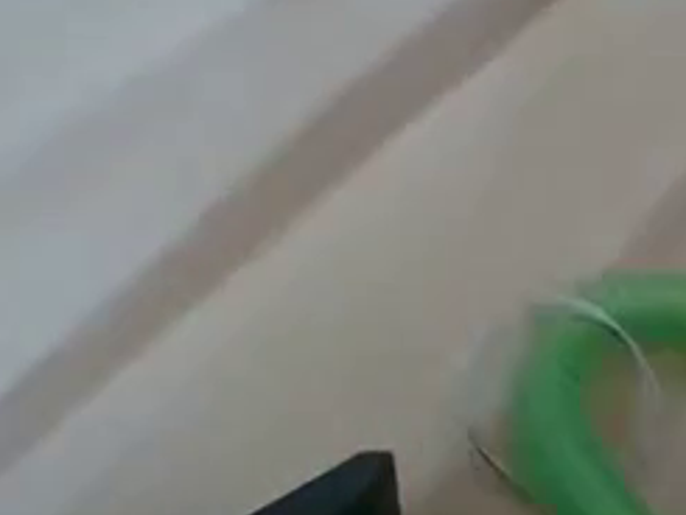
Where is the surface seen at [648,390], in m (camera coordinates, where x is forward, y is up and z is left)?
(0.111, -0.017, -0.039)

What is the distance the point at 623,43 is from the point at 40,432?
0.357 feet

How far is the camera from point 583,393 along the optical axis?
110mm

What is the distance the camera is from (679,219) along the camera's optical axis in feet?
0.422

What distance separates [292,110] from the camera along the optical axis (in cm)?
15.1

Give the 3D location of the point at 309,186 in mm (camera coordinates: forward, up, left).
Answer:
(140, 10, 4)

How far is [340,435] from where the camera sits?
11.2 centimetres

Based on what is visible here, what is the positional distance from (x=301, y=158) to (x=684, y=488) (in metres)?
0.075

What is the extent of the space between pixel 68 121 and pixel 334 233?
0.155ft

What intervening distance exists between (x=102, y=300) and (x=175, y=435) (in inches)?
0.94

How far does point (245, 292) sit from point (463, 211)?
0.107 ft

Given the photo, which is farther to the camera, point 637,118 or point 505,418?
point 637,118

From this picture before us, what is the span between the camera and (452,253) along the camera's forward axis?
129 millimetres

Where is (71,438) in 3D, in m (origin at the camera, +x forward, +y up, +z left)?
(0.117, -0.022, 0.031)

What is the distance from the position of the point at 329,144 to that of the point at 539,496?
6.7 centimetres

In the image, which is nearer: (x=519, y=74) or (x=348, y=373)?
(x=348, y=373)

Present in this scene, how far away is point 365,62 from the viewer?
0.157 m

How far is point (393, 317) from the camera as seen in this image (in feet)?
0.403

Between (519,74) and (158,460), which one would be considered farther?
(519,74)

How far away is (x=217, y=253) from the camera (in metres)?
0.133

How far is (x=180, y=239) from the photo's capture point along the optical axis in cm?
13.5
